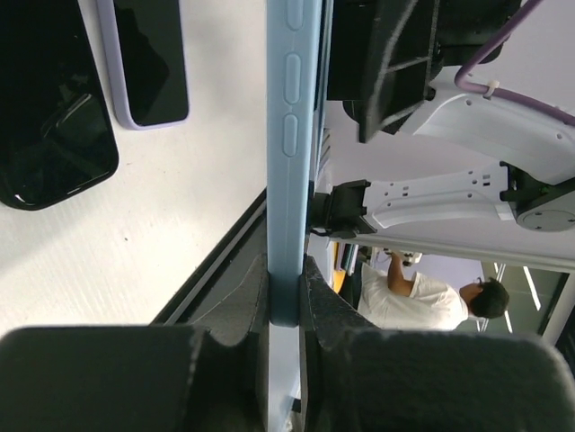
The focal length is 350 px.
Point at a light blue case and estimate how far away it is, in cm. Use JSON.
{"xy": [294, 20], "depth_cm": 7.8}
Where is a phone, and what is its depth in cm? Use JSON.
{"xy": [140, 29], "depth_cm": 23.9}
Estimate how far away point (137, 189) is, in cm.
26.9
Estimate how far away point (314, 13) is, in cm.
7.7
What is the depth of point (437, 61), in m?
0.272
